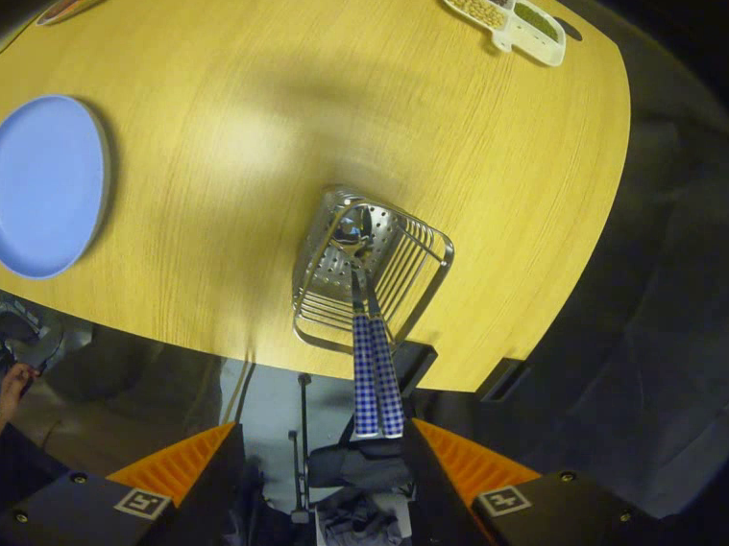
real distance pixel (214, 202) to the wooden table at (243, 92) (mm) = 110
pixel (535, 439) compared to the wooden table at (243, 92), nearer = wooden table at (243, 92)
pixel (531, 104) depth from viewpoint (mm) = 242
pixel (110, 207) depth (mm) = 209
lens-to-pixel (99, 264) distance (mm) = 225
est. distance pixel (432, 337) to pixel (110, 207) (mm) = 359
